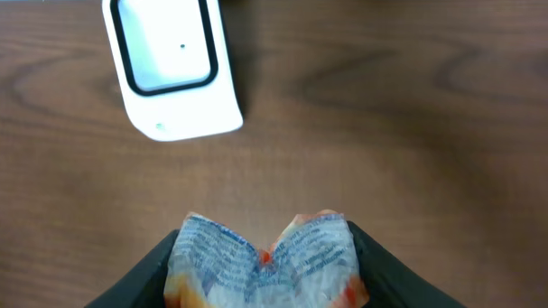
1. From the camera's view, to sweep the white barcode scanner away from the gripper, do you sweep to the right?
no
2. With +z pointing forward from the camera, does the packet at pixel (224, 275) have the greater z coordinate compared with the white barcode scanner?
no
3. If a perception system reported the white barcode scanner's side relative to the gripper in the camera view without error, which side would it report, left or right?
left
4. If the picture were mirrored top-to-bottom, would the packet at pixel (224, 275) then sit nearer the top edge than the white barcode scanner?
yes
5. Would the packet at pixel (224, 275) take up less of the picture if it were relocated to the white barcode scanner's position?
yes
